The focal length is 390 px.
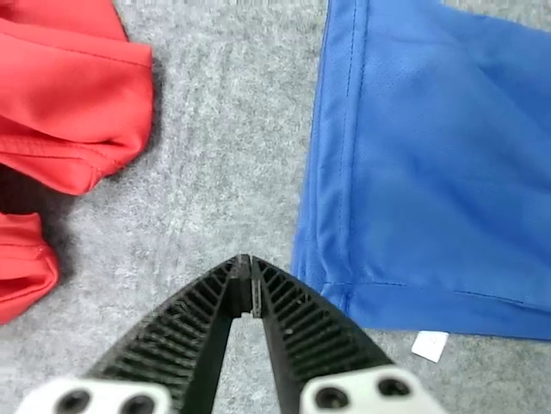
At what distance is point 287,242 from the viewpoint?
20.8 cm

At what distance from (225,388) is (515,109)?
206mm

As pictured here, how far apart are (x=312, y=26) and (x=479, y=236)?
0.135 metres

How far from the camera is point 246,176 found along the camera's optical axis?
0.207m

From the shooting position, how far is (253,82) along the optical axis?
0.204 m

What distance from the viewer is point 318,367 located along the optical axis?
0.266 ft

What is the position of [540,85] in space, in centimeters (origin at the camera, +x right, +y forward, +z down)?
(13.4, 19.1, -5.7)

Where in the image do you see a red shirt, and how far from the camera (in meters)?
(69, 95), 0.177 meters

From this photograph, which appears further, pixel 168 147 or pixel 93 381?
pixel 168 147

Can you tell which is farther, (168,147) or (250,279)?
(168,147)

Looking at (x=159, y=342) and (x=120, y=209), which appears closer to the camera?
(x=159, y=342)

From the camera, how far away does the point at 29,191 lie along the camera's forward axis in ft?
0.692

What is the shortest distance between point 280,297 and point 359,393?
4.0 cm

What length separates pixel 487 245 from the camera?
0.197 meters

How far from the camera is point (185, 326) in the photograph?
9.3 cm

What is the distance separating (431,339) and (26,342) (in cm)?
22.0

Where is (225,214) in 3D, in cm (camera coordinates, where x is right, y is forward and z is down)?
(-2.2, 20.8, 0.7)

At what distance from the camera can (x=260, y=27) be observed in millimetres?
202
